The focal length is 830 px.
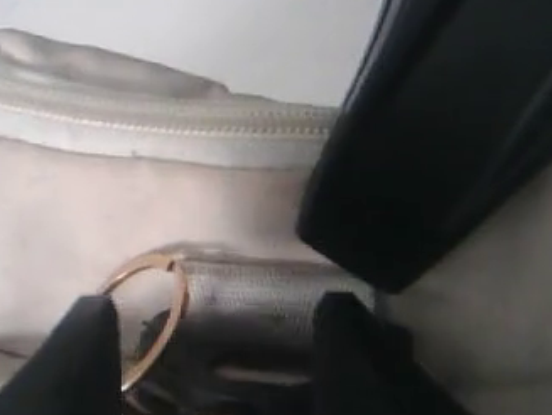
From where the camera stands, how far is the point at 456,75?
0.12 m

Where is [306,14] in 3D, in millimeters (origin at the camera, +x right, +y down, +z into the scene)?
(17, -108, 459)

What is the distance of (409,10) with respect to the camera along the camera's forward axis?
0.12m

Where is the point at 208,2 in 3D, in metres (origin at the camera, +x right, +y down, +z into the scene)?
(-0.040, -0.123, 0.488)

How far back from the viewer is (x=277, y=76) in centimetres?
43.2

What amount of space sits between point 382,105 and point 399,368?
0.04 metres

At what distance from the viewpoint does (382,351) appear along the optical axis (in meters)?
0.10

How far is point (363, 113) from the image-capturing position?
0.408 ft

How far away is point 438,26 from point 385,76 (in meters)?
0.01

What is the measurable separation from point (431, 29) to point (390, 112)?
0.01 metres

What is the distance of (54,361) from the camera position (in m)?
0.10

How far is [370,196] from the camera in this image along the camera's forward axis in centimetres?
13.1

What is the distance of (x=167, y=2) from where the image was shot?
49.8 centimetres

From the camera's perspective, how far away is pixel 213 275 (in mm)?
143

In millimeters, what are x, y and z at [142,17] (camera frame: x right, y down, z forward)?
(-81, -116, 495)
